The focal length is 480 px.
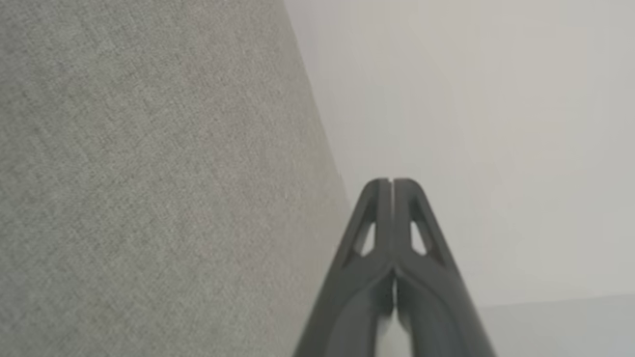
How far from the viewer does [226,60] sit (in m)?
0.278

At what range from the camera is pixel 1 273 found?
0.542 feet

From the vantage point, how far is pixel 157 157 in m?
0.223

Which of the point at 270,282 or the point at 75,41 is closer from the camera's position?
the point at 75,41

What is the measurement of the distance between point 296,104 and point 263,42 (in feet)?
0.185

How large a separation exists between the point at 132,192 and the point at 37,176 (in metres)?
0.040

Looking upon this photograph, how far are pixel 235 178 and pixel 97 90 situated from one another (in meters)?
0.095

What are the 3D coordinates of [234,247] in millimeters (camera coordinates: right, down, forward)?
(-42, 35, 269)

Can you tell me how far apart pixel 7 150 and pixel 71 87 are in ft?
0.107

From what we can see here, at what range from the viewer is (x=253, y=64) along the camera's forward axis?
309 millimetres

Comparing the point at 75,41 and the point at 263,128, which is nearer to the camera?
the point at 75,41

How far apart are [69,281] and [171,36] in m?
0.117

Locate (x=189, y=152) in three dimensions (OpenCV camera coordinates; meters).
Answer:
(-0.061, -0.013, 0.242)

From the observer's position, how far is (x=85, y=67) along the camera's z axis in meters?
0.192

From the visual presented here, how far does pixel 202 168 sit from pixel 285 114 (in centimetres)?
10.5

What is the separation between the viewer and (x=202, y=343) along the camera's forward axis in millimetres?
242

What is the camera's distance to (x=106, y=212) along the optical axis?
7.84 inches

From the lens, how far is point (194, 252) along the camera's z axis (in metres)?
0.241

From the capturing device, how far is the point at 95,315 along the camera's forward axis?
194 mm

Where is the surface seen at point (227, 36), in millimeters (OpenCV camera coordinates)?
(-53, -84, 284)
